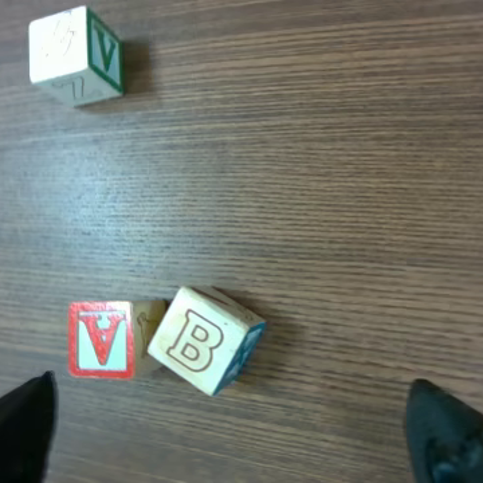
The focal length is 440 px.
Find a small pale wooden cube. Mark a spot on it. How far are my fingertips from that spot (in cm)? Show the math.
Where the fingertips would meet: pixel (229, 399), depth ≈ 9.5 cm
Small pale wooden cube: pixel (110, 326), depth ≈ 16.9 cm
Forward = object depth − fingertip depth = 16.9 − 9.5 = 7.4 cm
Right of the fingertips ≈ -4.6 cm
Down from the fingertips ≈ -0.1 cm
Distance = √(forward² + right² + down²) = √(7.4² + (-4.6)² + (-0.1)²) = 8.7 cm
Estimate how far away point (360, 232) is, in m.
0.175
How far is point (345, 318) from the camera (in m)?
0.173
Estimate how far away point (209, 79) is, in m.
0.200
